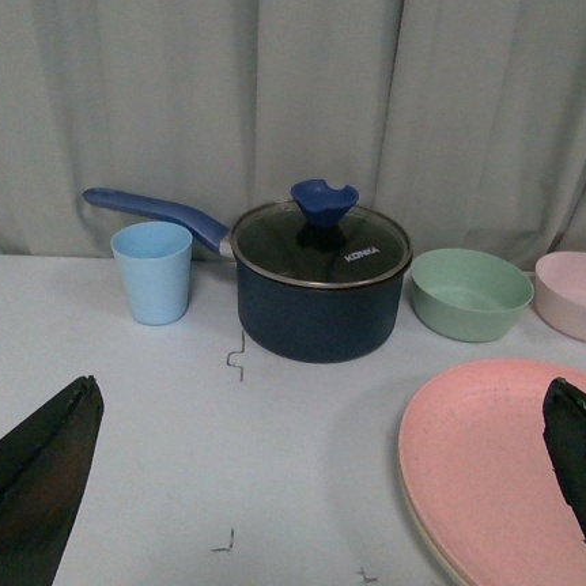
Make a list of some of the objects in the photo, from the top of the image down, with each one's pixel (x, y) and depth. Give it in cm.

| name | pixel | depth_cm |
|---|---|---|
| light blue cup | [152, 259] | 49.2 |
| green bowl | [460, 294] | 59.9 |
| dark blue saucepan | [335, 352] | 49.3 |

